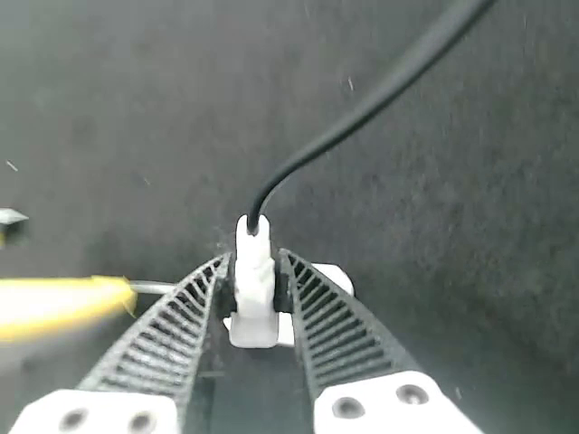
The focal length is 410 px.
Please tell me the depth of pixel (76, 148) as seen from the camera.
a: 0.259 metres
b: 0.122 metres
-> a
the camera and pixel (377, 413) more than 0.17 metres apart?
a: Yes
b: No
-> b
Distance of pixel (175, 311) from the lens?
a: 0.022 metres
b: 0.216 metres
c: 0.102 metres
d: 0.048 metres
-> c
Camera-to-pixel (21, 197) range?
a: 0.453 metres
b: 0.147 metres
c: 0.084 metres
d: 0.258 metres
-> d
I'd like the distance from the camera to pixel (163, 241).
a: 0.211 metres
b: 0.404 metres
c: 0.110 metres
-> a
